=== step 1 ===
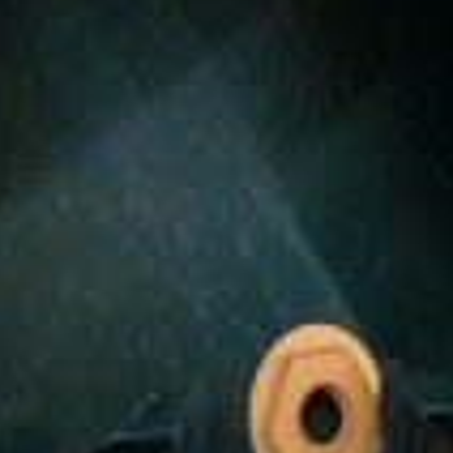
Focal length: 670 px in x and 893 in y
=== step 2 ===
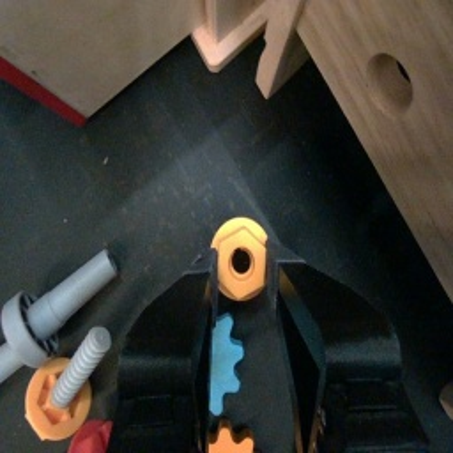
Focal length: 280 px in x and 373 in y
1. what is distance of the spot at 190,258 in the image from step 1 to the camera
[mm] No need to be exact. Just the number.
132
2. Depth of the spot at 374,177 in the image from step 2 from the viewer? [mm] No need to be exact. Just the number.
144
